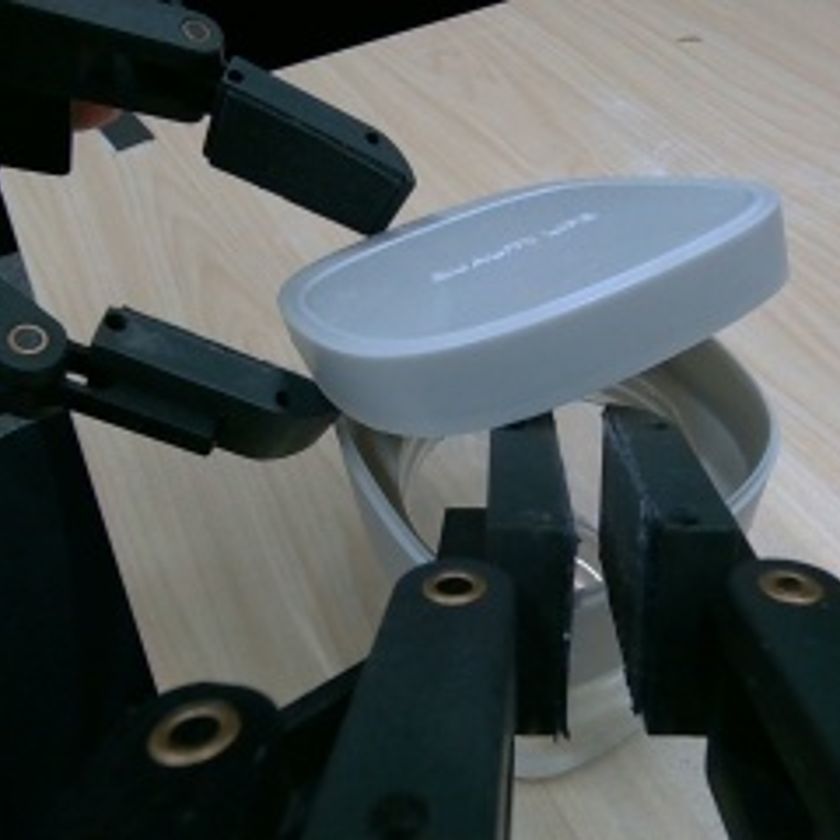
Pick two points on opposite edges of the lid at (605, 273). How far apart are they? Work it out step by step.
True span ≈ 7.8 cm
Edge pixels: (313, 371), (778, 216)
Span in pixels = √((778 - 313)² + (371 - 216)²) = 490 px
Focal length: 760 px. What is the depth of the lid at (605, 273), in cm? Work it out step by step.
Distance = focal length · true span / span in pixels = 760 · 7.8 / 490 = 12.1 cm
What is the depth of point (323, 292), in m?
0.139
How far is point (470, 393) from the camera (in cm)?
10.3
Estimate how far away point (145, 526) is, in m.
0.249
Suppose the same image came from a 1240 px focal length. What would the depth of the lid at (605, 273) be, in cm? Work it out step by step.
Distance = focal length · true span / span in pixels = 1240 · 7.8 / 490 = 19.7 cm
